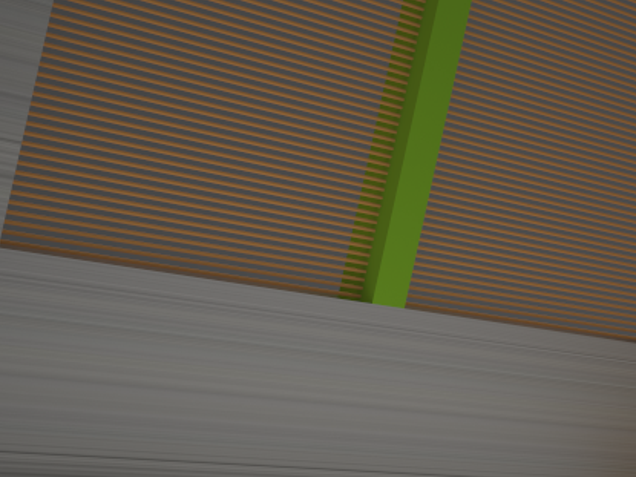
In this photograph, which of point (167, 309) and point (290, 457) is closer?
point (167, 309)

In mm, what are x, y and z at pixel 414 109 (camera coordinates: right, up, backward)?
(326, 434, -4558)

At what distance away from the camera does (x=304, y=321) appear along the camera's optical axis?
4461 mm

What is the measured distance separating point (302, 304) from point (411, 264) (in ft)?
1.43

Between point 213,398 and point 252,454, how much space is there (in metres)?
0.25

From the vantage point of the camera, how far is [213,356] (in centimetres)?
431

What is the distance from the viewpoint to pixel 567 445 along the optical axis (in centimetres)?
515

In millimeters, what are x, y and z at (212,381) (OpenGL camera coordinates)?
(-322, -443, -4325)

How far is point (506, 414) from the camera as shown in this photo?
4969 mm

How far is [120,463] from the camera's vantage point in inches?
166

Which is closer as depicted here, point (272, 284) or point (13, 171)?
point (13, 171)

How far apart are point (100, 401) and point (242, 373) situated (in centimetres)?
46

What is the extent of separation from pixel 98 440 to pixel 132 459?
0.13 meters

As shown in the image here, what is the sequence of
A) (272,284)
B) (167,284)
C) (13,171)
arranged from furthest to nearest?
(272,284)
(167,284)
(13,171)

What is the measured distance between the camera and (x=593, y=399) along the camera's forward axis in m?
5.19

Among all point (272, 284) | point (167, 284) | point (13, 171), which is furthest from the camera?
point (272, 284)

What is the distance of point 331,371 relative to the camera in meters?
4.55

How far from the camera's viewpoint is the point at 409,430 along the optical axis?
475 centimetres

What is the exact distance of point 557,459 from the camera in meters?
5.13

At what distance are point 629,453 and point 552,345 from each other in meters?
0.65

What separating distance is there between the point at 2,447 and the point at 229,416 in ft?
2.32

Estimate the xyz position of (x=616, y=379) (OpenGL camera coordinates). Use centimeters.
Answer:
(117, -56, -524)
